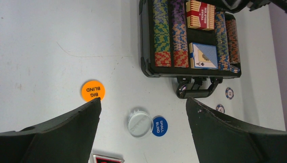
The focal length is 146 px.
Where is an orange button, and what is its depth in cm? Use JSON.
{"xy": [92, 90], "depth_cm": 31.2}
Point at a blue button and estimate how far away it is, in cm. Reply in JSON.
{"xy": [159, 126], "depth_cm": 37.2}
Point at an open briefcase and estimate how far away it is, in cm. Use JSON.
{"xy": [145, 51], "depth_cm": 34.0}
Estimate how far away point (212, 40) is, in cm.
41.7
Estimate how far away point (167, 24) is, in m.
0.34
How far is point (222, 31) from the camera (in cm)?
41.8
